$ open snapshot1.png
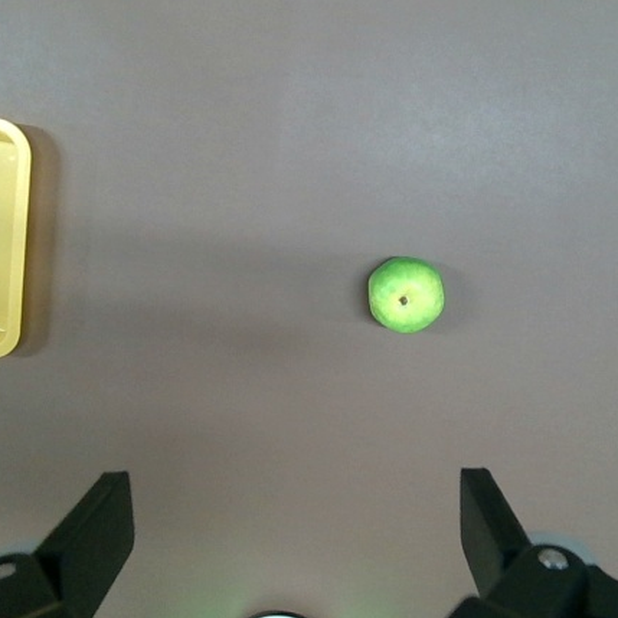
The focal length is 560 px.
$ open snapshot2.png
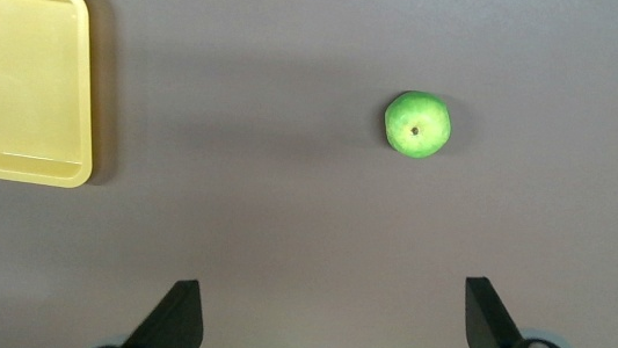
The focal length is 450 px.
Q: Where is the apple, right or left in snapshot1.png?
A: right
